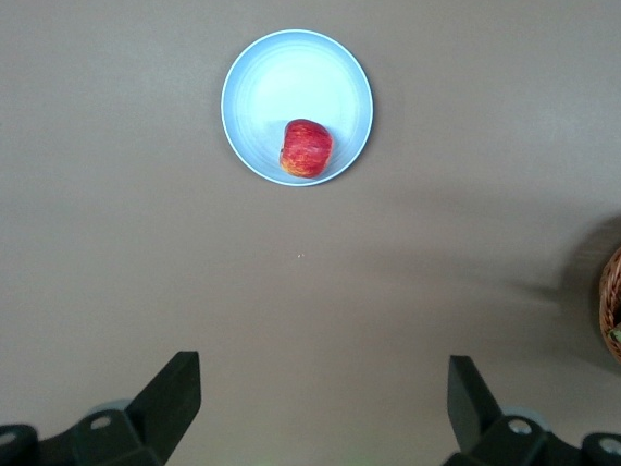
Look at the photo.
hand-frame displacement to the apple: 0.042 m to the left, then 0.126 m up, then 0.356 m forward.
